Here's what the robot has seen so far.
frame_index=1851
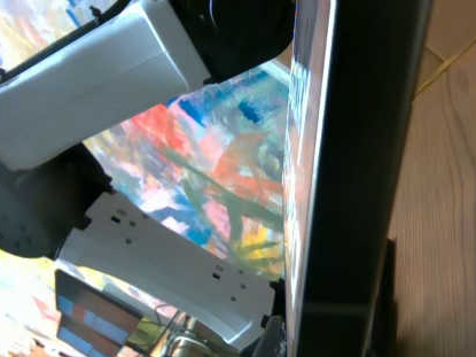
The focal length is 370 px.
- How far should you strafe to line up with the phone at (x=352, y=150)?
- 0.007 meters to the right
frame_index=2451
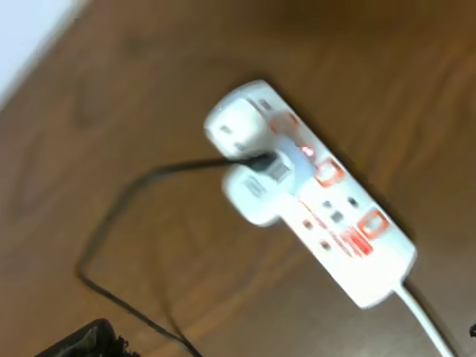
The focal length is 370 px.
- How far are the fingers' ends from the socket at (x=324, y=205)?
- ~0.211 meters
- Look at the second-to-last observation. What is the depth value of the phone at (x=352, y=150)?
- ~0.042 meters
